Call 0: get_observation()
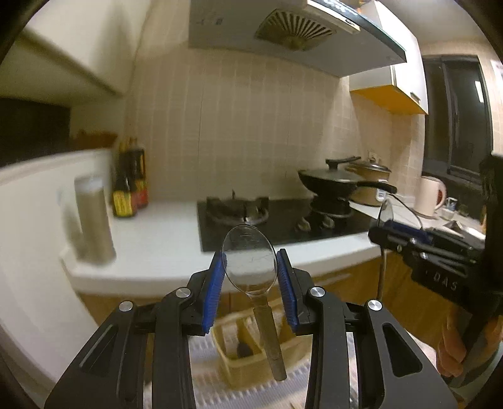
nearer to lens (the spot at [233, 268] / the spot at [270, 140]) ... The spot at [233, 268].
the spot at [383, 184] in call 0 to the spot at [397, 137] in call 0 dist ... 103.6 centimetres.
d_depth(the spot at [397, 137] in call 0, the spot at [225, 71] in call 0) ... 36.3 centimetres.
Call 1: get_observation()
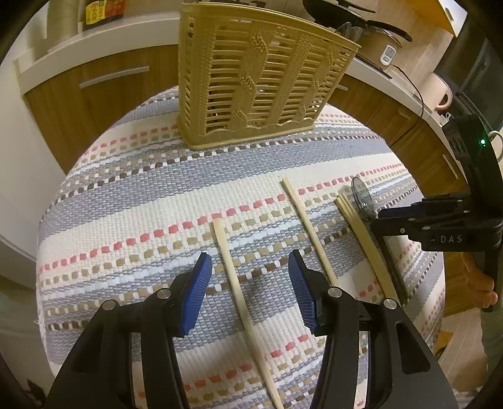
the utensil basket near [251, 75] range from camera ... 13.2 centimetres.
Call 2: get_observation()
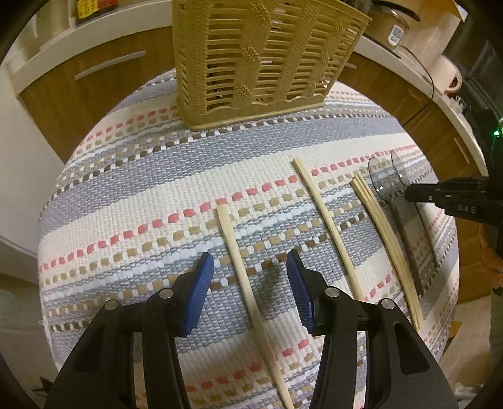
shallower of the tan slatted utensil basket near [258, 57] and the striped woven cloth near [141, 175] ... The tan slatted utensil basket.
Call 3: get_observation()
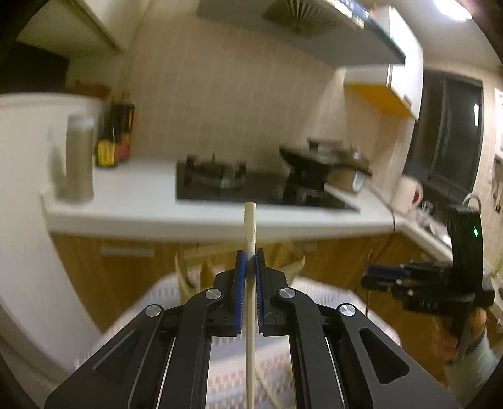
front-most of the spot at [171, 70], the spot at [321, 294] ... The spot at [321, 294].
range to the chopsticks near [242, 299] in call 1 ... 13.2 centimetres.
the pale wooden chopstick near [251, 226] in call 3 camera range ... 12.9 centimetres.
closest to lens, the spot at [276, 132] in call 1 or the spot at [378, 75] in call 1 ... The spot at [276, 132] in call 1.
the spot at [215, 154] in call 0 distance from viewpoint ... 85.5 centimetres.
